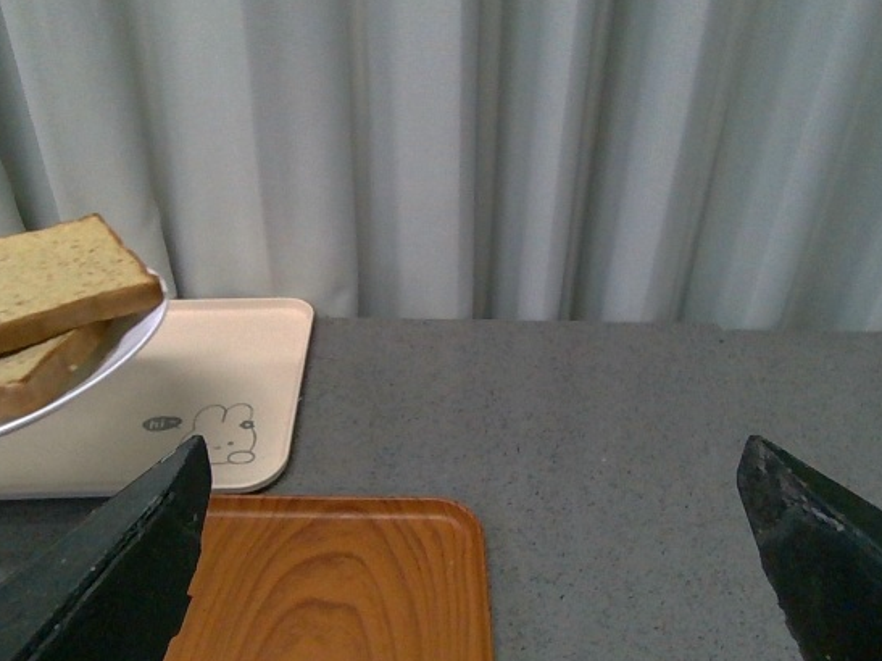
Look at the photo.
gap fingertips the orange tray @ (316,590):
13.4 inches
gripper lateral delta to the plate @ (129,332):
7.0 inches left
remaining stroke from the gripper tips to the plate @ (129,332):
9.8 inches
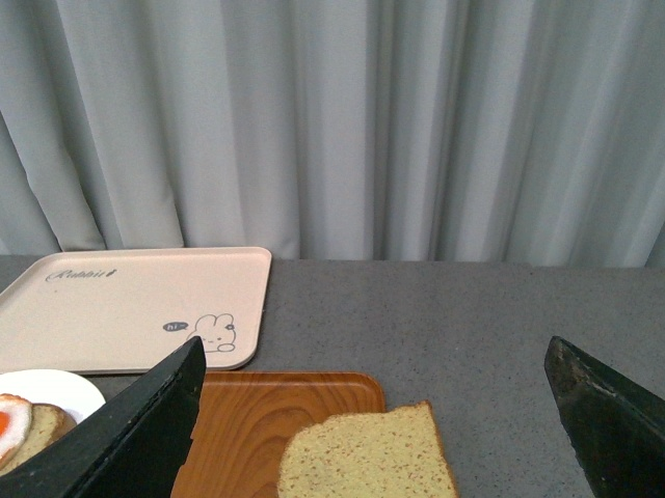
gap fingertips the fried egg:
16.6 inches
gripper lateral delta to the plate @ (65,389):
11.2 inches left
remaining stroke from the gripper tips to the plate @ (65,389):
8.7 inches
